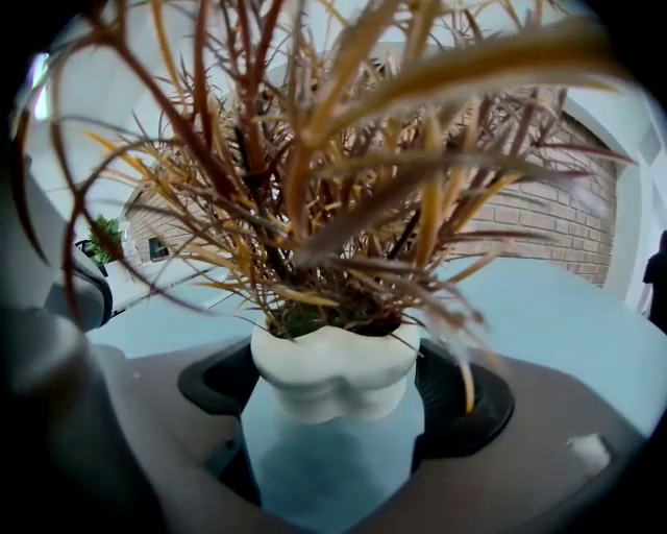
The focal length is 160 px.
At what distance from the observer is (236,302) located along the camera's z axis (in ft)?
0.833
